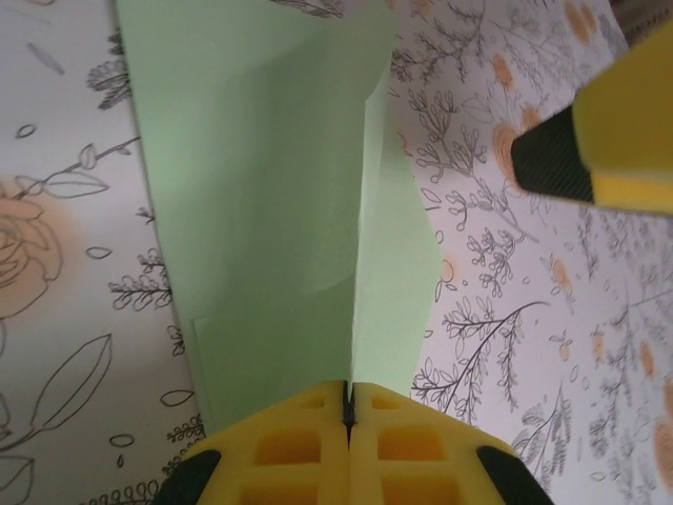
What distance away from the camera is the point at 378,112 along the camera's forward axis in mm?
158

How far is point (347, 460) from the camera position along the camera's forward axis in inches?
2.40

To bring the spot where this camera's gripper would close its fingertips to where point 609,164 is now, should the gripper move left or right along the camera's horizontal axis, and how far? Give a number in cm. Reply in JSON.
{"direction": "right", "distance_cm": 4.2}

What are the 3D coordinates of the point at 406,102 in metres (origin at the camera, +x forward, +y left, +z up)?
(0.172, -0.028, 0.064)

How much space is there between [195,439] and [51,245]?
2.08 inches

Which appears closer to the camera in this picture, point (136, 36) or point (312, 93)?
point (136, 36)

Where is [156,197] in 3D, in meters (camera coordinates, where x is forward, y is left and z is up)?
(0.101, 0.046, 0.014)

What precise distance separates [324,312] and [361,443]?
0.194 feet

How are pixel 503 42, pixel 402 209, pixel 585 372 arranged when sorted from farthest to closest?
1. pixel 503 42
2. pixel 585 372
3. pixel 402 209

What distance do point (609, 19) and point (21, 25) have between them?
19.79 inches

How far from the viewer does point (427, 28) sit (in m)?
0.197

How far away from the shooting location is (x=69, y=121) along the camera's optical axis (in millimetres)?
94

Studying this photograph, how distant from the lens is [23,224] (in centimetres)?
8.4

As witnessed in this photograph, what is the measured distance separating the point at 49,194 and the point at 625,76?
0.362 feet

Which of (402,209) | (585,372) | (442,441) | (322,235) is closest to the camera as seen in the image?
(442,441)

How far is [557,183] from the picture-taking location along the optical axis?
0.112 metres

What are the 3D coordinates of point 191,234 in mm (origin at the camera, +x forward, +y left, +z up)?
(104, 38, 5)

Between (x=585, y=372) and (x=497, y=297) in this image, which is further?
(x=585, y=372)

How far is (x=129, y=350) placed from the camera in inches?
3.53

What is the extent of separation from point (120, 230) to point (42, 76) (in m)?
0.039

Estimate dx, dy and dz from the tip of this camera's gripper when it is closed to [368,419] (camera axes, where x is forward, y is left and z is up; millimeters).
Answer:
(-21, -3, 5)

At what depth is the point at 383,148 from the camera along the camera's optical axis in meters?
0.156

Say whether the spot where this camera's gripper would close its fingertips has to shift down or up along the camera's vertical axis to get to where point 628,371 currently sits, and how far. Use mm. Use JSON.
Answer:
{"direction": "down", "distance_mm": 36}

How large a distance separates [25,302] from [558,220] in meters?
0.242

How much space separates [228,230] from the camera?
0.364 feet

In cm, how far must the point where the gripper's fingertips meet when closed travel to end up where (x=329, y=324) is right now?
3.2

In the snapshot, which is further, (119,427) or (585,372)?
(585,372)
